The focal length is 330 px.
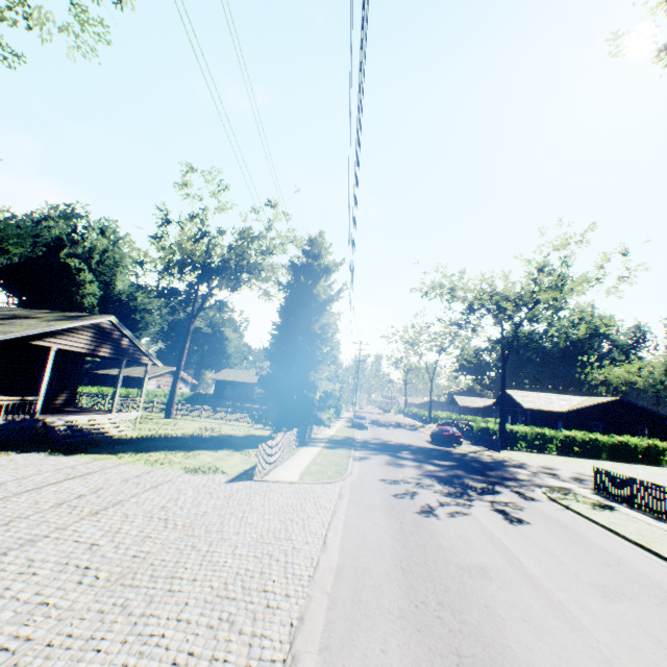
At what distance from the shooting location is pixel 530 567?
7.76 meters

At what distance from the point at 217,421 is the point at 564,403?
4089 cm

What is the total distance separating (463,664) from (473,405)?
78733 mm

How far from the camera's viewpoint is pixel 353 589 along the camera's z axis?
6.10 meters

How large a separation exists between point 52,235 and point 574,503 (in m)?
57.4

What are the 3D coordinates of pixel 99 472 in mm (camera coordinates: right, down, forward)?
(-8293, 4931, 11820)

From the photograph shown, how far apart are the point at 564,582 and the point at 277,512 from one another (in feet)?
22.9

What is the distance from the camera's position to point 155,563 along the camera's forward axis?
250 inches

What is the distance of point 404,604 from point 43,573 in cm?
622

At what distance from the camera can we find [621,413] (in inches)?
1535

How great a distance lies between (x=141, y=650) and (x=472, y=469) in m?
19.4

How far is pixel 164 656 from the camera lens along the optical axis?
4160 mm

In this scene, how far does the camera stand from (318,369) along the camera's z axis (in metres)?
24.3

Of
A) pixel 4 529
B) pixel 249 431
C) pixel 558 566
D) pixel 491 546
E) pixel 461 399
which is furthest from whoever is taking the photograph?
pixel 461 399

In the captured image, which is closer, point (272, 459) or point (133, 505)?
point (133, 505)

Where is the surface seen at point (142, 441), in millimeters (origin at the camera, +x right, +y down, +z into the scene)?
(-10483, 5913, 18281)

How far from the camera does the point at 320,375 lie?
2397 centimetres

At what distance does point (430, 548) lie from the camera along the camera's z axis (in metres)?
8.21

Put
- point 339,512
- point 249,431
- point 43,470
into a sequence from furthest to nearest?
point 249,431 → point 43,470 → point 339,512

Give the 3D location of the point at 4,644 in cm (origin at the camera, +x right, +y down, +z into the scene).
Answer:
(-411, 389, 417)

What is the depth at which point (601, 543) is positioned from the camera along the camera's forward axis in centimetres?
981

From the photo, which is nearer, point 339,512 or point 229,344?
point 339,512

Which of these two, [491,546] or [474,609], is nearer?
[474,609]
